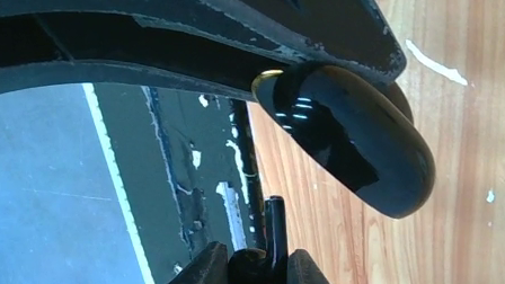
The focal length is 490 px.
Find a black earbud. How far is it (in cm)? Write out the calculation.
Location: (346, 124)
Edges: (296, 66), (430, 192)
Span in the image = √((430 − 296)² + (192 − 66)²) = 184 px
Physical span ≈ 4.6 cm
Depth = focal length × physical span ÷ span in the image = 490 × 4.6 ÷ 184 = 12.2 cm
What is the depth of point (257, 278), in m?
0.138
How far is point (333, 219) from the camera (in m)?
0.295
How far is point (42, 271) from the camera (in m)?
0.526
